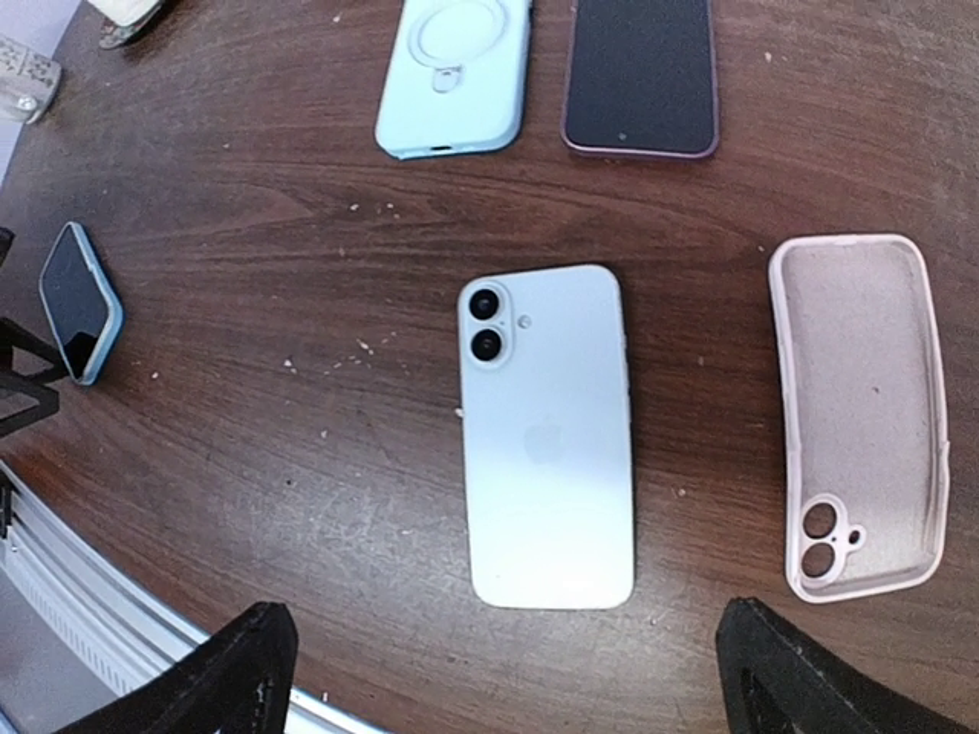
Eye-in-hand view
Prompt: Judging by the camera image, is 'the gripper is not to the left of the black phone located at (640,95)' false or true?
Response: false

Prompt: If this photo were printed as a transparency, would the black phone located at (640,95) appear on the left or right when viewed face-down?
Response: left

